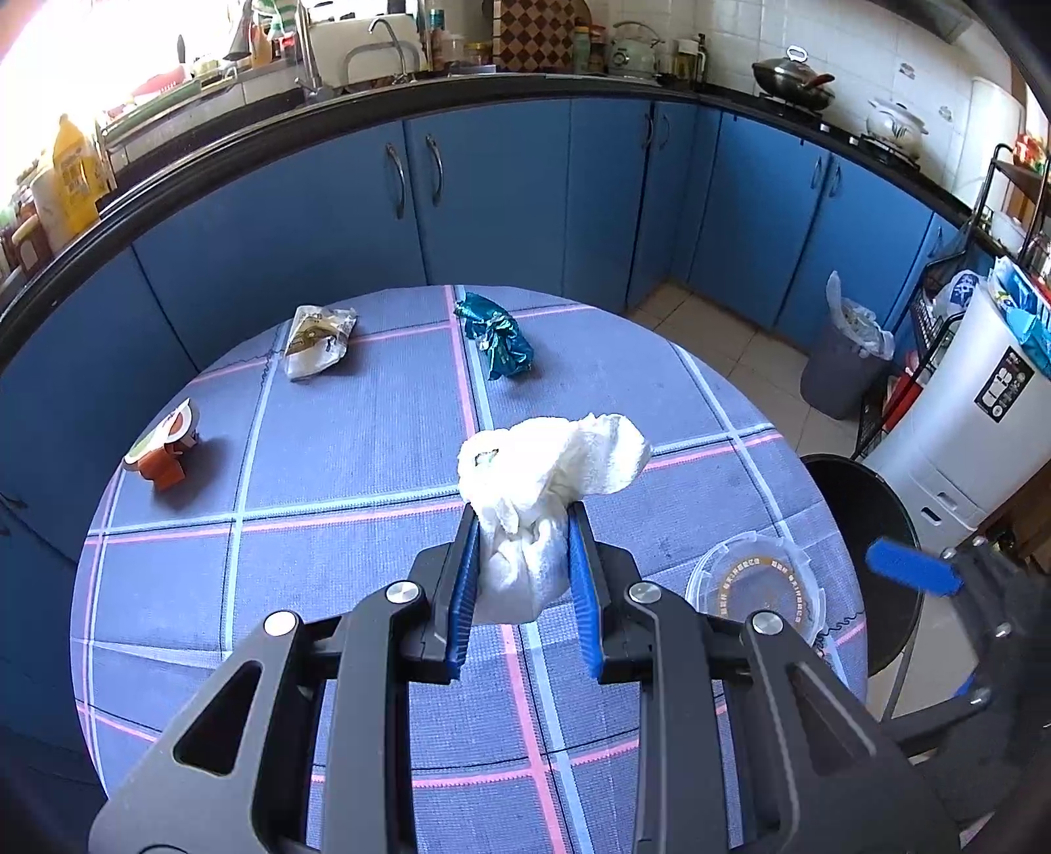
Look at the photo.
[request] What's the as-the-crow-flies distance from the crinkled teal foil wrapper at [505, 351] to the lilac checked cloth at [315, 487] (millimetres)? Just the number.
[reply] 156
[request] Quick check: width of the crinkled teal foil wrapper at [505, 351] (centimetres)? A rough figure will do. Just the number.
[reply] 3
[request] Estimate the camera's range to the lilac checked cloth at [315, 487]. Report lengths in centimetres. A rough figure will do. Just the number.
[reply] 23
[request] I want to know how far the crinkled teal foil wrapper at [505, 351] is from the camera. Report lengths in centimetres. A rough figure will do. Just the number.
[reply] 28
